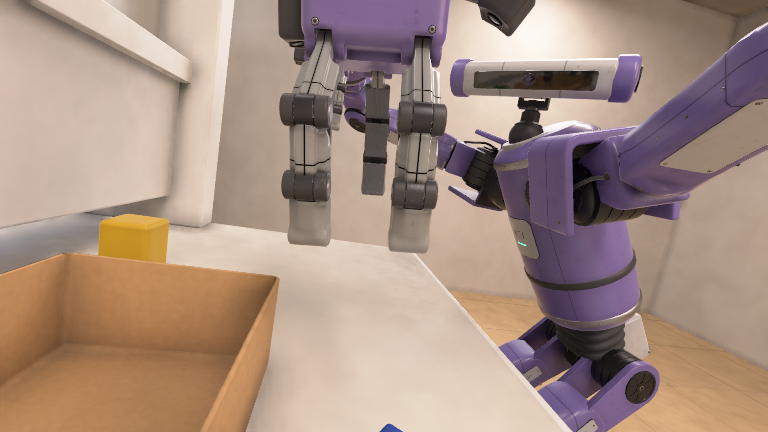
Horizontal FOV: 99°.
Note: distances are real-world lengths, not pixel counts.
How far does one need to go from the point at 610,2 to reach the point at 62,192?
4.334 metres

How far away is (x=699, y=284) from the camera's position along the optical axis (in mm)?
3391

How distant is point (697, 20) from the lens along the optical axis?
11.003 ft

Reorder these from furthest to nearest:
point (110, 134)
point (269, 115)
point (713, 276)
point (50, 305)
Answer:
point (713, 276), point (269, 115), point (110, 134), point (50, 305)

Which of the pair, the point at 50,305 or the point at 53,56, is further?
the point at 53,56

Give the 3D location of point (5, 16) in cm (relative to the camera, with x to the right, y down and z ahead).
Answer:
(-34.3, -18.1, 29.6)

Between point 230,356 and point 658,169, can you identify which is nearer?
point 230,356

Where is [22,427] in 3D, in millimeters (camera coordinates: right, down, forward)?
(-206, 120, 186)

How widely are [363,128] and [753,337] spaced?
4135 mm

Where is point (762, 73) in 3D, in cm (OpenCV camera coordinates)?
(29.9, -11.2, 25.8)

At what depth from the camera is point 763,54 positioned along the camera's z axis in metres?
0.261

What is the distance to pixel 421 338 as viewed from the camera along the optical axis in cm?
37.9

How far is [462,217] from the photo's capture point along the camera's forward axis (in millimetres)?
3324

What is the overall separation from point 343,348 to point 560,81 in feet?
1.932

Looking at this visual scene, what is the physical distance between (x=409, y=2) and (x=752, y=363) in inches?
176.22

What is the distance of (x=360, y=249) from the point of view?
0.738m

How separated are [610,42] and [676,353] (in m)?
2.959

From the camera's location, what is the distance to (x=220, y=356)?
10.90 inches

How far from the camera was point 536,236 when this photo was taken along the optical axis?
697 mm

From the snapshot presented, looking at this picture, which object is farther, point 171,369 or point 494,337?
point 494,337

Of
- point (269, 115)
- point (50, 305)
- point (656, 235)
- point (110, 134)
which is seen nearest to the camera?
point (50, 305)

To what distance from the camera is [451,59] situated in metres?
3.056

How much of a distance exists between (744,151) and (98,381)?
59.3 centimetres
